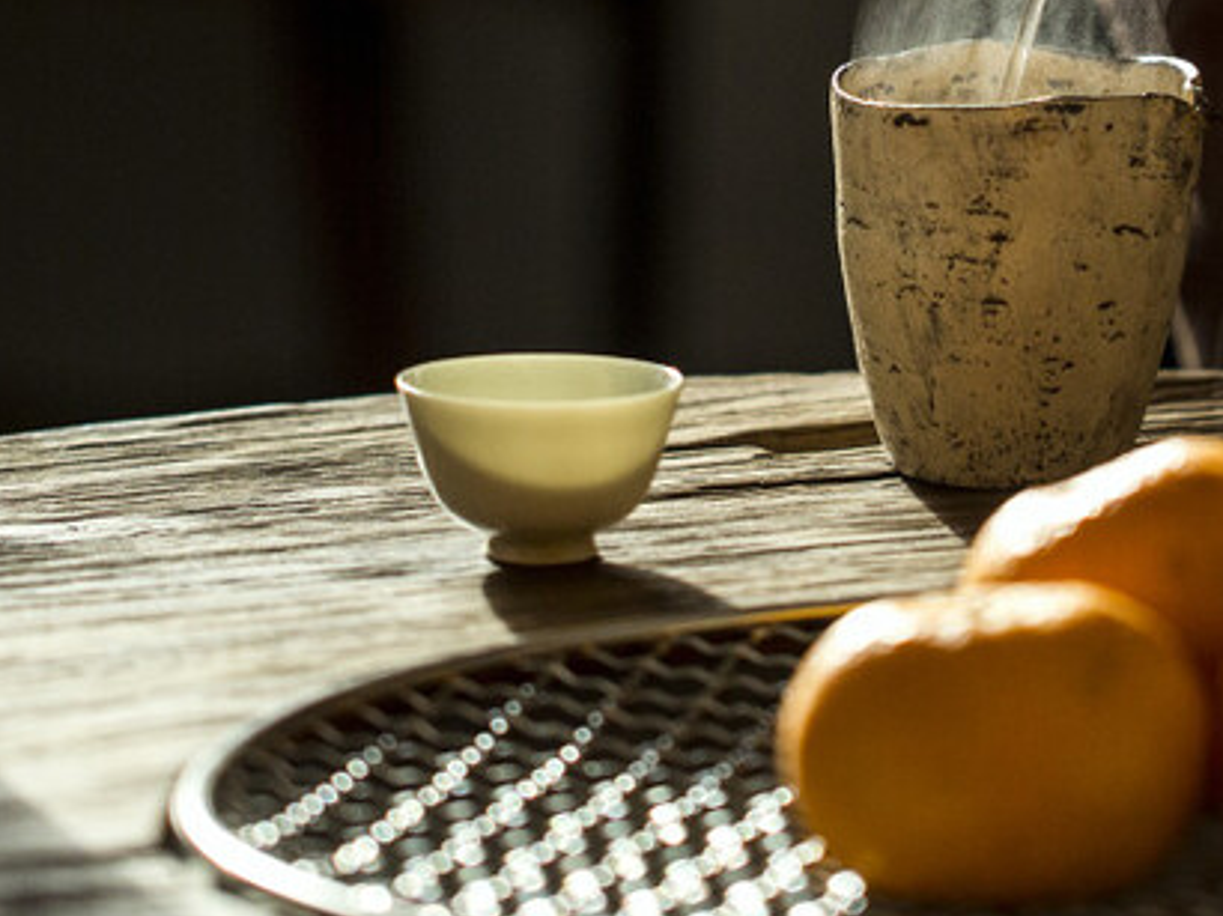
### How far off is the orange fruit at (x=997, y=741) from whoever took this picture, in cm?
around 80.0 centimetres

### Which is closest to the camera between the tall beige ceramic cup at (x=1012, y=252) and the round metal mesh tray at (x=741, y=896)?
the round metal mesh tray

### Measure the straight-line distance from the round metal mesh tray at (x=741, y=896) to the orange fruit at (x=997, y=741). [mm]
around 48 millimetres

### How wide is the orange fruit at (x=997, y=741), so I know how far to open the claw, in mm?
around 64 millimetres

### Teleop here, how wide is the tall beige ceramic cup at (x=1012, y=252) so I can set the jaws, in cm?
around 7.0 centimetres

